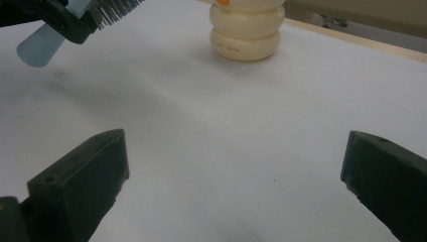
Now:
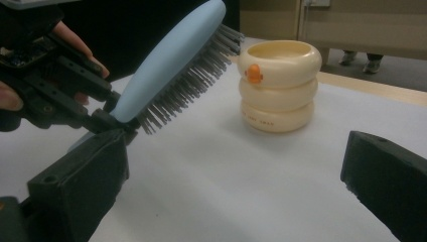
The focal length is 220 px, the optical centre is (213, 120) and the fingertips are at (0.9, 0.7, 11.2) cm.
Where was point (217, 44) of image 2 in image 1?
out of view
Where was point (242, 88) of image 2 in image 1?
[212, 15]
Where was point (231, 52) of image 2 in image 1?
out of view
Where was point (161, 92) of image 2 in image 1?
out of view
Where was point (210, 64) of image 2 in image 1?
out of view
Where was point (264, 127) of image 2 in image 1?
[230, 54]
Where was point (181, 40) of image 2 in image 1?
out of view
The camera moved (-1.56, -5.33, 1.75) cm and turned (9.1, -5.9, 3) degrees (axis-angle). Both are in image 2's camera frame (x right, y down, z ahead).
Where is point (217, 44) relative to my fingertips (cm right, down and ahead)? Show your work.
Same point in image 1: out of view, so can't triangulate
Estimated depth ≈ 15.8 cm
Right of the camera = (x - centre x) · depth / focal length = (217 - 213) · 15.8 / 220 = 0.3 cm
Down from the camera = (y - centre y) · depth / focal length = (44 - 120) · 15.8 / 220 = -5.5 cm
Offset = (right, down, depth) - fingertips = (0.3, -5.5, 15.8) - (0.9, 0.7, 11.2) = (-0.6, -6.2, 4.6) cm
Is that point where the fingertips would close? no
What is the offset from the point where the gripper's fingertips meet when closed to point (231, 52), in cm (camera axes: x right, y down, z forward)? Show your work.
Same point in image 1: out of view, so can't triangulate
Estimated depth ≈ 16.4 cm
Right of the camera = (x - centre x) · depth / focal length = (231 - 213) · 16.4 / 220 = 1.3 cm
Down from the camera = (y - centre y) · depth / focal length = (52 - 120) · 16.4 / 220 = -5.1 cm
Offset = (right, down, depth) - fingertips = (1.3, -5.1, 16.4) - (0.9, 0.7, 11.2) = (0.4, -5.8, 5.2) cm
Is that point where the fingertips would close? no
